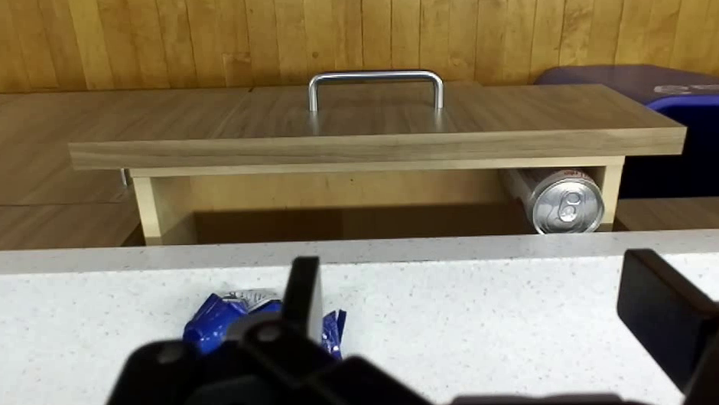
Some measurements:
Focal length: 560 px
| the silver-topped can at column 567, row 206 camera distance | 41.9 cm |
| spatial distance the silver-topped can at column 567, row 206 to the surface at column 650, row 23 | 88.8 cm |
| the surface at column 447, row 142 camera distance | 39.3 cm |
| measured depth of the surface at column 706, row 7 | 110.6 cm |
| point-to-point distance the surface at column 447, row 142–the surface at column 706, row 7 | 100.3 cm |
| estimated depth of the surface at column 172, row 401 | 9.5 cm |
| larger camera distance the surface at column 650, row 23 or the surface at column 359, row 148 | the surface at column 650, row 23 |
